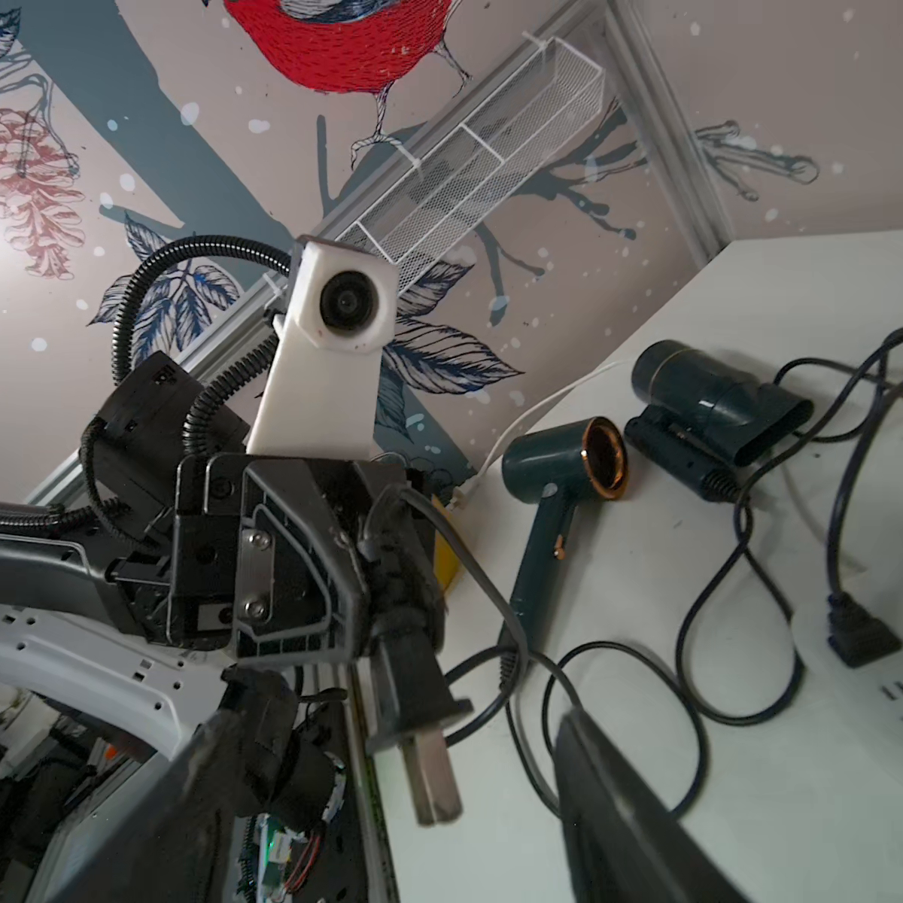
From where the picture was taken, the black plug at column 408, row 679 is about 10.7 cm away.
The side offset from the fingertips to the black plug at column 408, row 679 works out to 0.2 cm right.
